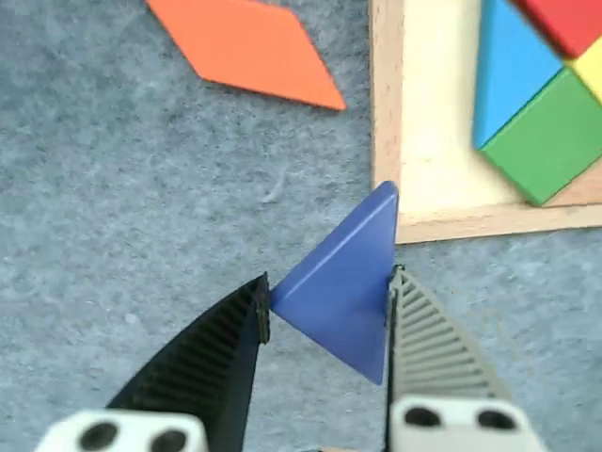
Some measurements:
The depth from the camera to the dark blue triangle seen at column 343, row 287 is 0.122 metres.
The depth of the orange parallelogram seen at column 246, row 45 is 0.133 metres.
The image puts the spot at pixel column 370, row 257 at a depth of 0.121 metres.
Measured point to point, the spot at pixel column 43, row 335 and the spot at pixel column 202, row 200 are 0.112 metres apart.
